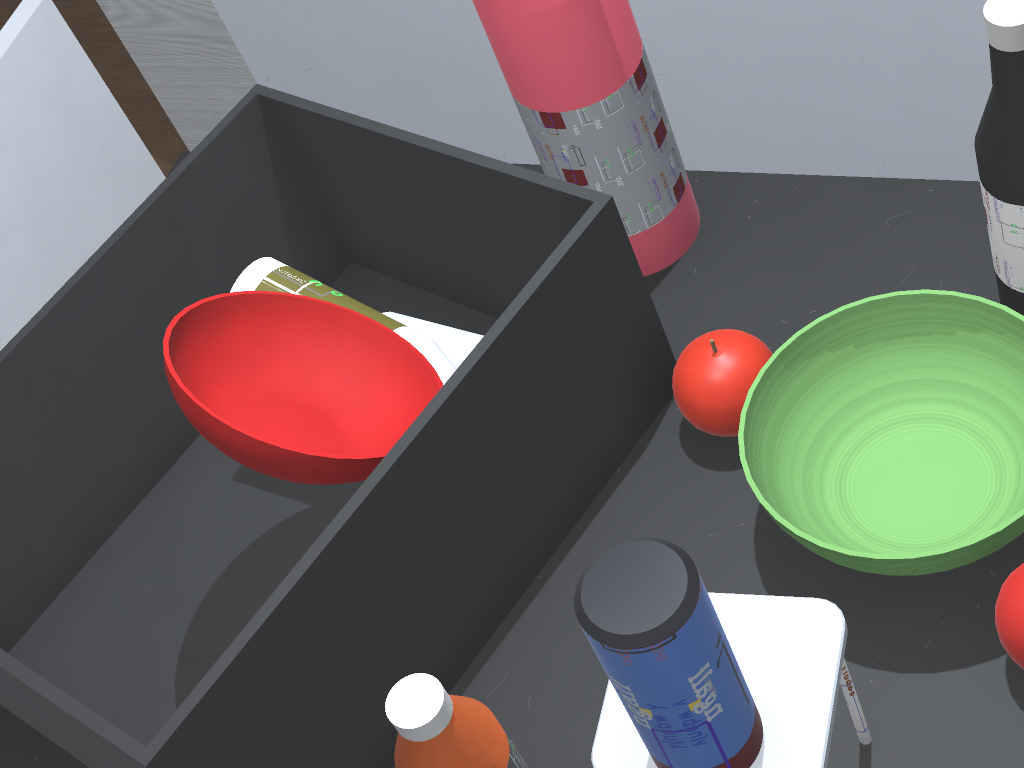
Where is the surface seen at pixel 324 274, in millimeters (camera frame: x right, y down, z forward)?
(-134, -79, 1268)

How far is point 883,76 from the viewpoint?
127.8cm

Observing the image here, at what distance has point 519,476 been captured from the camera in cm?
101.4

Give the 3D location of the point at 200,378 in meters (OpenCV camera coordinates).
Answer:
(-0.178, -0.003, 1.011)

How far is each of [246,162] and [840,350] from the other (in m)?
0.414

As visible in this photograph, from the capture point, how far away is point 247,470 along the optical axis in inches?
46.74

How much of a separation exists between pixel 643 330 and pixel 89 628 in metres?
0.408

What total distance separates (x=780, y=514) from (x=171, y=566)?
412mm

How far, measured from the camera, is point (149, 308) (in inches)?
45.34

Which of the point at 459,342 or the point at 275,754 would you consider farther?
the point at 459,342

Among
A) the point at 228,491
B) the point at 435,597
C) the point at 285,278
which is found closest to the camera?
the point at 435,597

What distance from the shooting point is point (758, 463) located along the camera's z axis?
100.2cm

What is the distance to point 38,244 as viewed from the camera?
4.498 ft

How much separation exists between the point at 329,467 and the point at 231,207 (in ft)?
1.010

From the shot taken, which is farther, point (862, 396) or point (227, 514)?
point (227, 514)

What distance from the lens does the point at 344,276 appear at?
4.194 feet

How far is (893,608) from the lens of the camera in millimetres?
972
